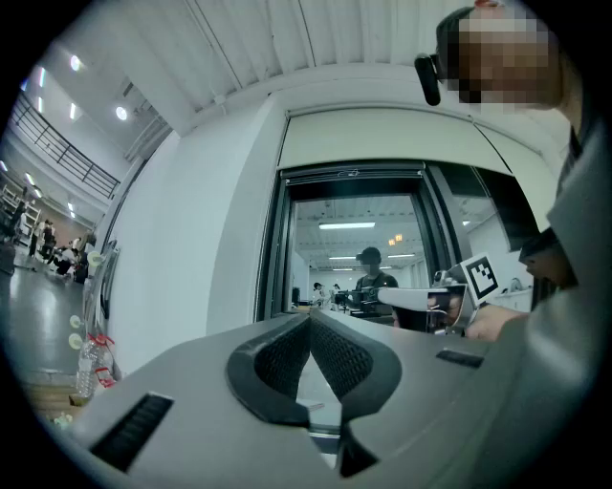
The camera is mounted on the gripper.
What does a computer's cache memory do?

Stores frequently used data for quick access

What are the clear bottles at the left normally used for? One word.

Drinking

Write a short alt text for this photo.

A fisheye view past a gripper's jaws toward a dark-framed window, with a person close by on the right.

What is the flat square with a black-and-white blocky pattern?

A fiducial marker

Estimate how far from the lens the point @ (382,141) is. Give it in centimetres.

67.5

